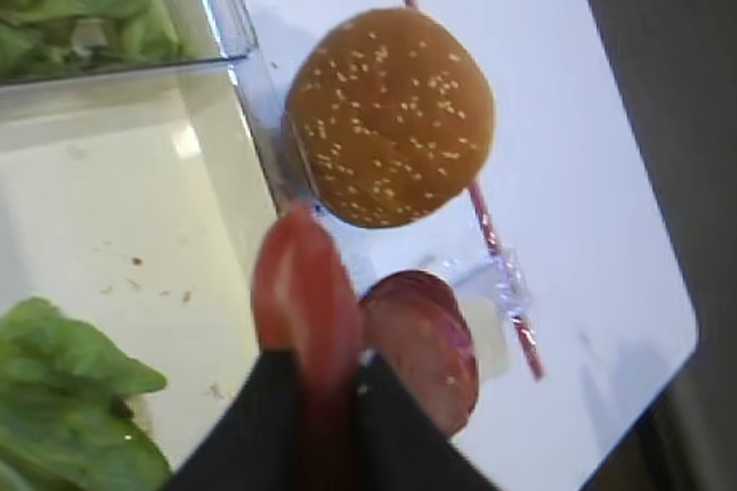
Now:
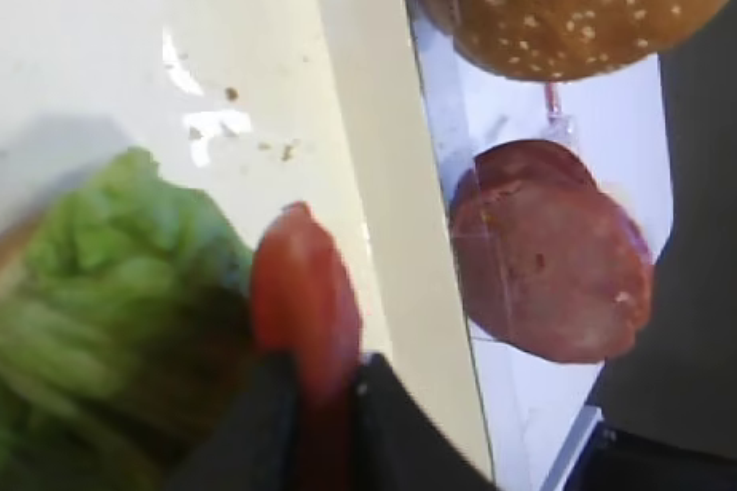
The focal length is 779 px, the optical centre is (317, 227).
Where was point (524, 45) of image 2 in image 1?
[355, 205]
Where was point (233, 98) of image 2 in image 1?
[138, 264]
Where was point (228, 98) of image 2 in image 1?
[134, 264]
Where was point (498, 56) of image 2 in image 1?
[345, 214]
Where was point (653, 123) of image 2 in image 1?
[648, 248]
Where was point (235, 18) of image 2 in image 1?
[139, 212]
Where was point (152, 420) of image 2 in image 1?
[23, 452]
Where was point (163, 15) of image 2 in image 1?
[80, 217]
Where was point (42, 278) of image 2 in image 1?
out of view
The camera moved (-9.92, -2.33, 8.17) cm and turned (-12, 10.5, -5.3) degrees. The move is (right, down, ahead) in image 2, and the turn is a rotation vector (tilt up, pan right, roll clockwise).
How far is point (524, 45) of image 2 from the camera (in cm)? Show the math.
In image 1: (355, 205)
Lens distortion: small
Corrected for the turn = (355, 205) rotated by (12, -10.5, 5.3) degrees = (220, 34)
Shift in x = 220 - 524 = -304 px
Pixels from centre = 220 - 317 = -97 px
Depth = (focal length * move right - pixels from centre * move ahead) / shift = (779 * (-9.92) - (-97) * 8.17) / (-304) = (-7727.68 - (-792.49)) / (-304) = -6935.19 / (-304) = 22.8 cm
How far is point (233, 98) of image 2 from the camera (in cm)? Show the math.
In image 1: (138, 264)
Lens distortion: small
Corrected for the turn = (138, 264) rotated by (12, -10.5, 5.3) degrees = (-20, 71)
Shift in x = -20 - 233 = -253 px
Pixels from centre = -20 - 317 = -337 px
Depth = (focal length * move right - pixels from centre * move ahead) / shift = (779 * (-9.92) - (-337) * 8.17) / (-253) = (-7727.68 - (-2753.29)) / (-253) = -4974.39 / (-253) = 19.7 cm
